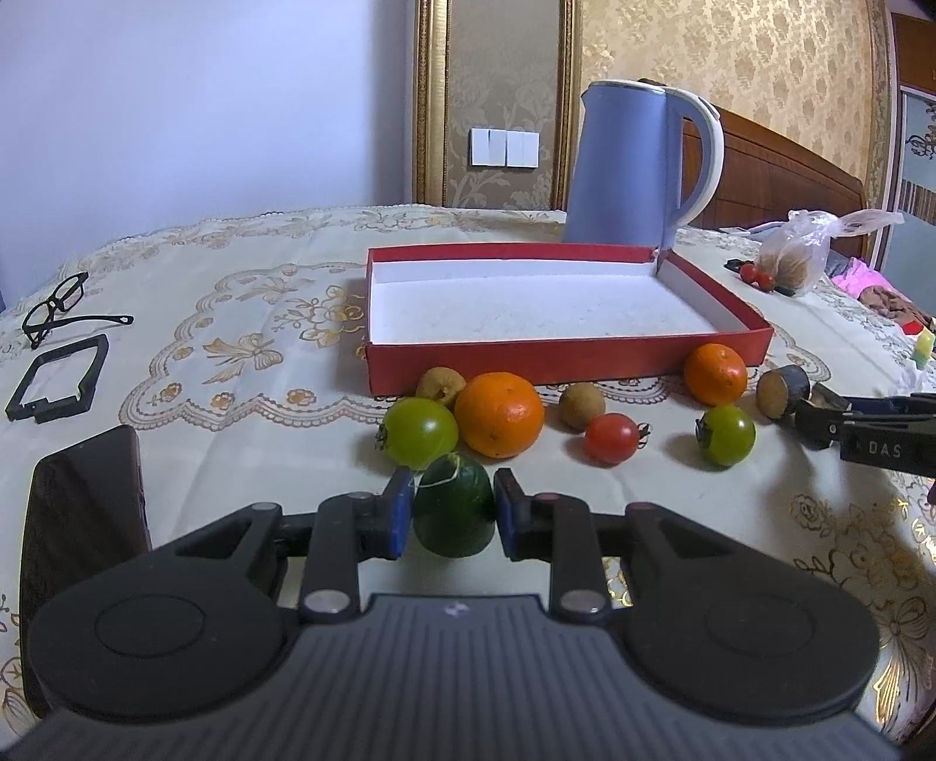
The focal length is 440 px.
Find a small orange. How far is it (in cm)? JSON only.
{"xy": [498, 410], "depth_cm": 19.9}
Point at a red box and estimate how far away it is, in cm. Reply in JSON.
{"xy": [547, 312], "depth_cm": 35.3}
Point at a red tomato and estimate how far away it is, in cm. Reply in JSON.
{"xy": [612, 437], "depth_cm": 20.2}
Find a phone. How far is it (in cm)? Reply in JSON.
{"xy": [92, 487], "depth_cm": 15.6}
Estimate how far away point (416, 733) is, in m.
0.037
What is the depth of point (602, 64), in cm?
90.5
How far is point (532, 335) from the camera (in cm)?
32.1
